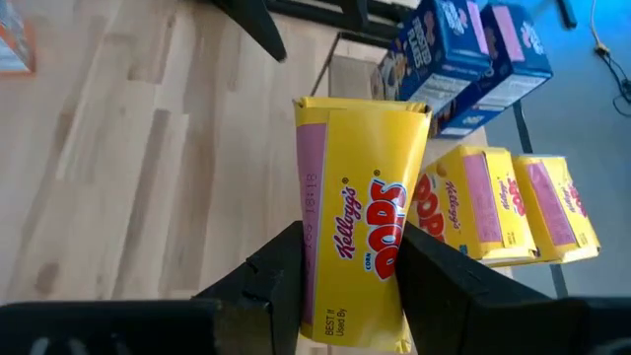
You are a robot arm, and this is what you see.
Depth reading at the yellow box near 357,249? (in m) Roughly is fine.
Approximately 0.08 metres
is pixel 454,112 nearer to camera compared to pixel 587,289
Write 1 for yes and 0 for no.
1
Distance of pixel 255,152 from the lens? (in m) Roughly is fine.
Approximately 0.45 metres
